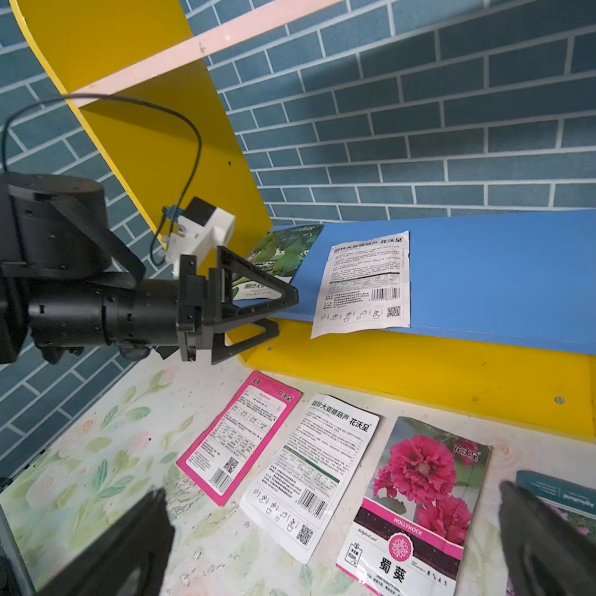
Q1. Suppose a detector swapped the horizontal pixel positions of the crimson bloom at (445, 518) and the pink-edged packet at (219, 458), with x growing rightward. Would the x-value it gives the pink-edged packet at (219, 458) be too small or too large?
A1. Too large

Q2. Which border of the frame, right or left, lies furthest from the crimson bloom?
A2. Left

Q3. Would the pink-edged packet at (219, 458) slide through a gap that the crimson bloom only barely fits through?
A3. No

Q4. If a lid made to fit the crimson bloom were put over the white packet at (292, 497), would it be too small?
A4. Yes

